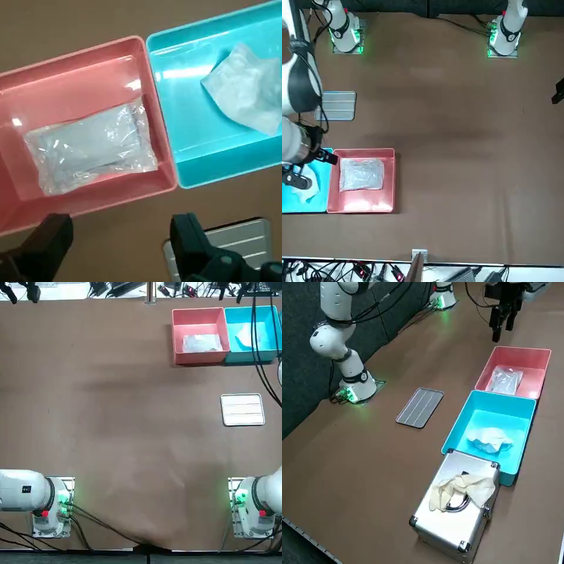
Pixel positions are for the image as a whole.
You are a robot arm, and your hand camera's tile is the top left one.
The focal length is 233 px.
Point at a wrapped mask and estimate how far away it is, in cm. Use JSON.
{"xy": [90, 146], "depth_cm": 42.4}
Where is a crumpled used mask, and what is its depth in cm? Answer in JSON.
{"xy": [250, 87], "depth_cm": 41.5}
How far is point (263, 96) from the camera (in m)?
0.42
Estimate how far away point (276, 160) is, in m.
0.38
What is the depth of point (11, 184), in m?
0.45
